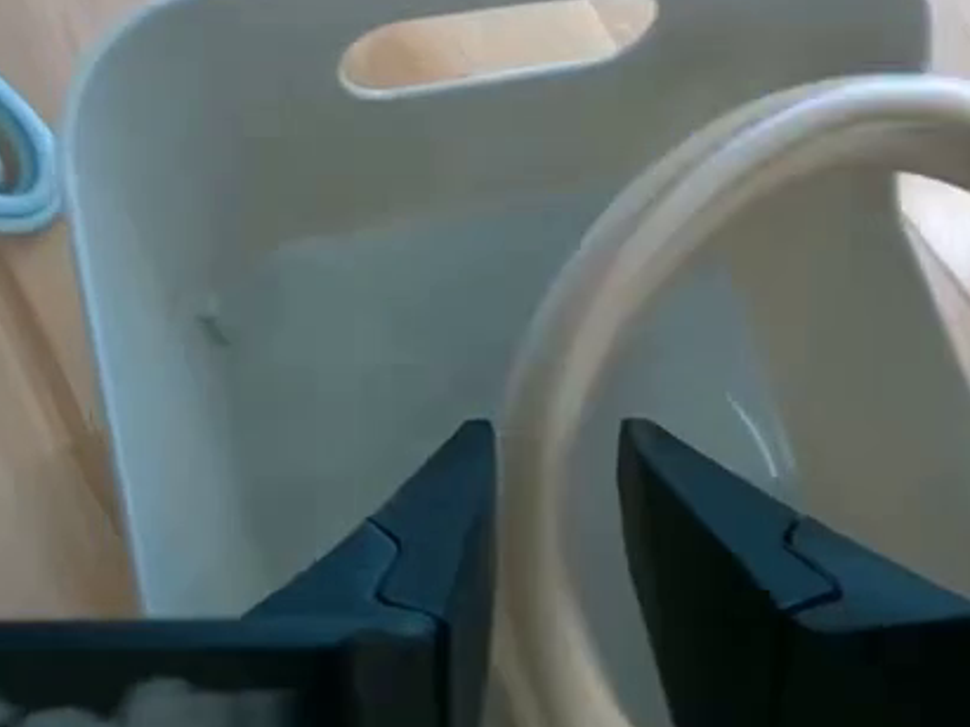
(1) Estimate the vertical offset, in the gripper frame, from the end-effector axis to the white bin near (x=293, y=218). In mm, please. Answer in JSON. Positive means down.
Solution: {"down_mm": -24}
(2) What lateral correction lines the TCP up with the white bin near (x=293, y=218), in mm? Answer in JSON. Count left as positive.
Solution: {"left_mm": 51}
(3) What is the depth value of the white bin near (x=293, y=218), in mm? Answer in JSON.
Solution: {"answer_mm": 151}
